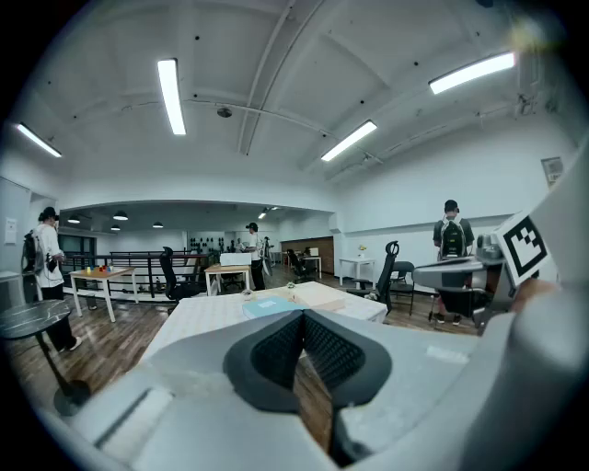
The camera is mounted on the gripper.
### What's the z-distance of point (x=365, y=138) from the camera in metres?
2.24 m

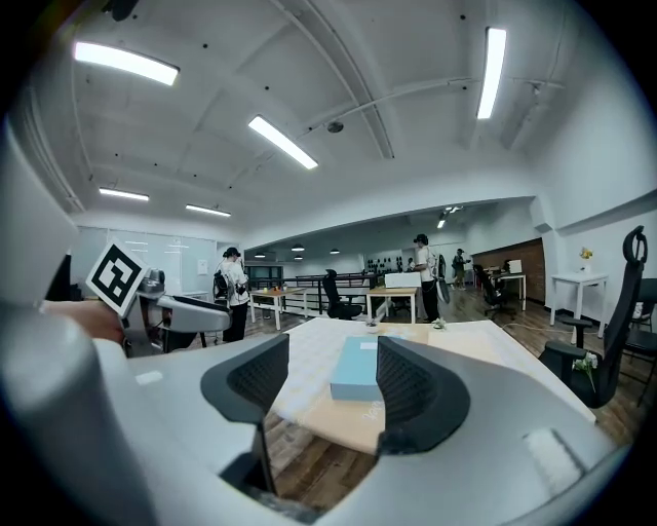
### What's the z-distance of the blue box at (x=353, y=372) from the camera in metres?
0.39 m

